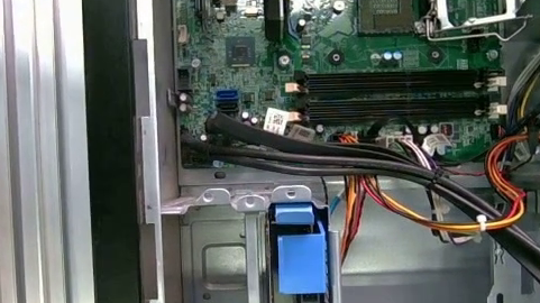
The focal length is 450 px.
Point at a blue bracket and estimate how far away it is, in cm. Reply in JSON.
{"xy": [302, 251], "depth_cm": 19.4}
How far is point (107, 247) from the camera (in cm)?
17.7
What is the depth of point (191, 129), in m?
0.331
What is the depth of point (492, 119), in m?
0.334
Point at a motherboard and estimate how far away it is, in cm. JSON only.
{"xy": [302, 5], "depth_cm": 33.2}
